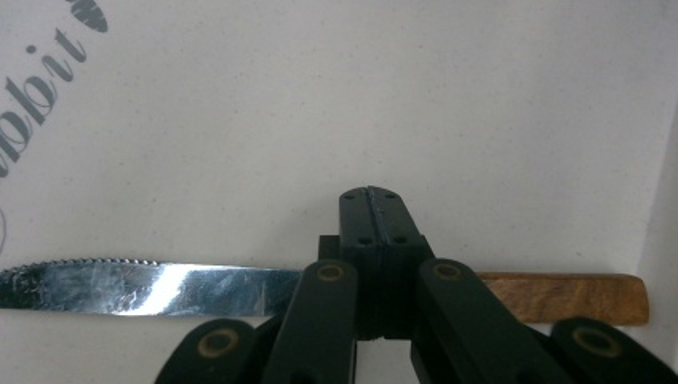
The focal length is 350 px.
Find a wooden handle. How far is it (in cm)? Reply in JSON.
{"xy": [544, 298], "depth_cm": 10.4}
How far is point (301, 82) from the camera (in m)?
0.12
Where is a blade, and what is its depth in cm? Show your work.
Position in the image: (123, 287)
Opposite edges: (149, 315), (150, 262)
Size in pixels = sqrt((150 - 149)**2 + (315 - 262)**2) = 53 px
Physical size ~ 1.6 cm
Depth = focal length * physical size / size in pixels = 350 * 1.6 / 53 = 10.6 cm
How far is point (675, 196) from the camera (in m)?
0.12
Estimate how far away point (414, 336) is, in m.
0.08
